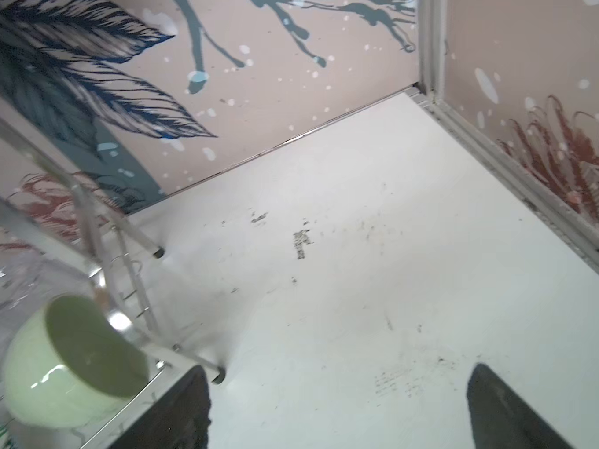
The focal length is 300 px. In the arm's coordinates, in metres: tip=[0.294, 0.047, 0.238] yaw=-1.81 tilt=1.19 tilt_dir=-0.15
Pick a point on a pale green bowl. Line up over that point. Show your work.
Pale green bowl: at (75, 372)
Where the gripper would land: (393, 445)
Error right in the image ≈ -0.238 m
Error up in the image ≈ 0.040 m
Image right, in the arm's axes = (cos(yaw), sin(yaw)) = (cos(-1.81), sin(-1.81)) = (-0.237, -0.972)
Image up, in the arm's axes = (-sin(yaw), cos(yaw)) = (0.972, -0.237)
Move = error right × image right + error up × image up = -0.238 × (-0.237, -0.972) + 0.040 × (0.972, -0.237) = (0.095, 0.222) m
New position = tip + move = (0.294, 0.047) + (0.095, 0.222) = (0.389, 0.269) m
Distance to move = √(0.095² + 0.222²) = 0.241 m
Already lined up (within 0.02 m)? 0.241 ≥ 0.02, so no
